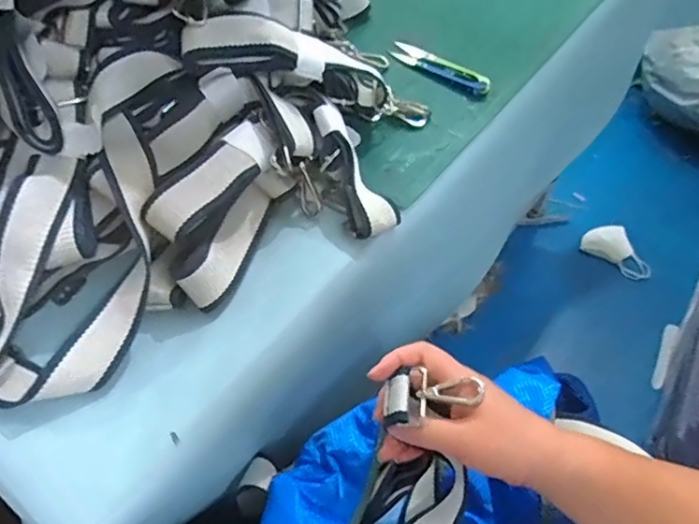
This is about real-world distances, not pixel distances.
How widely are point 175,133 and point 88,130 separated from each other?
0.213ft

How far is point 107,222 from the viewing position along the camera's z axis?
1.411 feet

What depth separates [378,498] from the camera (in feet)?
1.612

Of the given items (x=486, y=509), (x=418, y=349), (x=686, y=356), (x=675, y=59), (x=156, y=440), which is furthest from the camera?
(x=675, y=59)

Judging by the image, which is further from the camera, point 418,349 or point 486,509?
point 486,509

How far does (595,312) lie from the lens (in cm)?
122.9

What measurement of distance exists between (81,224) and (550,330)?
3.292 feet

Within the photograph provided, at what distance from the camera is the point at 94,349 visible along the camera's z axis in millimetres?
388

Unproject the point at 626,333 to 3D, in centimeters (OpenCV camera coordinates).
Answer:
(60.9, 15.8, 123.5)

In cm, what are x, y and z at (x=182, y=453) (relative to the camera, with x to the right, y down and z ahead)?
(-10.9, 12.5, 37.0)

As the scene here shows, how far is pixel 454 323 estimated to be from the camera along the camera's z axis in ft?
3.927

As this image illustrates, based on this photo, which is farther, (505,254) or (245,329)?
(505,254)

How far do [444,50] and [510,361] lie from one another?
2.518 ft

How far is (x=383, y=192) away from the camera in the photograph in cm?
48.3

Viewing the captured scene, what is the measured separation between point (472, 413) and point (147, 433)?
213 millimetres

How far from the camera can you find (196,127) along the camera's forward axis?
458 millimetres

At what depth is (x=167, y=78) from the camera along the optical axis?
0.476 metres

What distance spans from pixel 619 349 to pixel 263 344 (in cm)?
102.1

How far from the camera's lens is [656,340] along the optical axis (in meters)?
1.236

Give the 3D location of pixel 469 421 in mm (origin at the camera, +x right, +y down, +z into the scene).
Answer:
(79, 105, 370)

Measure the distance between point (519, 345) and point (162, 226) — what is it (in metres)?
0.938

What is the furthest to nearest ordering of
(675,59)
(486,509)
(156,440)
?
(675,59), (486,509), (156,440)

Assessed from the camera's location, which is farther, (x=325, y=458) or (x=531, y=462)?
(x=325, y=458)
